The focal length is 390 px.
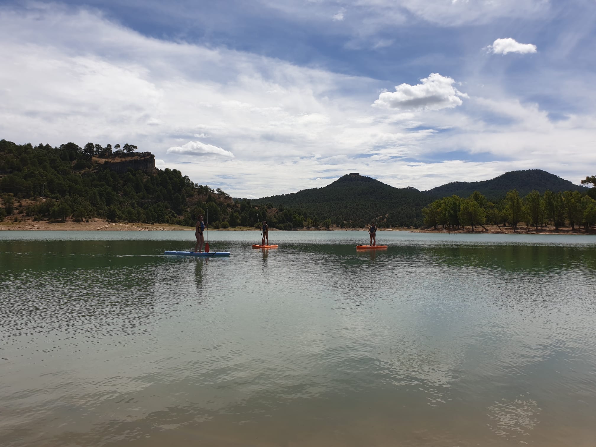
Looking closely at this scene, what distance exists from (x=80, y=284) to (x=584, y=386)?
2316 centimetres

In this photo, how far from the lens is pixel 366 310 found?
1662 cm

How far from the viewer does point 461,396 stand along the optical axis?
8508mm

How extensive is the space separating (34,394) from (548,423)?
1050 cm

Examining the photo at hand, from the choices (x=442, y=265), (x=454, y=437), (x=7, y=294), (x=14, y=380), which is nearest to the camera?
(x=454, y=437)

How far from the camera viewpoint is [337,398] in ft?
27.3

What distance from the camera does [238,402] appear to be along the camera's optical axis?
811 centimetres

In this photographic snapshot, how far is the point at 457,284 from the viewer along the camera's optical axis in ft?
78.4

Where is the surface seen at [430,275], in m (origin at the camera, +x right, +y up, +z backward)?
(9.52, -3.76, -27.73)

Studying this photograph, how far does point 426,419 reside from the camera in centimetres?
749

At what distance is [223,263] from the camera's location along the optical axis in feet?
116

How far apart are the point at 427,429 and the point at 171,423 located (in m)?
4.77

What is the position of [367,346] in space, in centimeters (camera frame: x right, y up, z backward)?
(212, -377, -1186)

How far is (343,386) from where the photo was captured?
8930 millimetres

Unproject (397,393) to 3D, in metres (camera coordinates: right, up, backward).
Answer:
(2.20, -3.77, -8.56)

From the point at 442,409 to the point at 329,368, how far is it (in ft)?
10.00

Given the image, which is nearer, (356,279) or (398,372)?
(398,372)

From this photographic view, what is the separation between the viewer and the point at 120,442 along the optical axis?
6.65 metres

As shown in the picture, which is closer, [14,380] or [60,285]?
[14,380]

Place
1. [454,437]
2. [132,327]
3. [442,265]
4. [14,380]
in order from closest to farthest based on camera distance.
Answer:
1. [454,437]
2. [14,380]
3. [132,327]
4. [442,265]

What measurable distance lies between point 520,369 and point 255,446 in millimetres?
7422

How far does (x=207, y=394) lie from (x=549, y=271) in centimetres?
3138
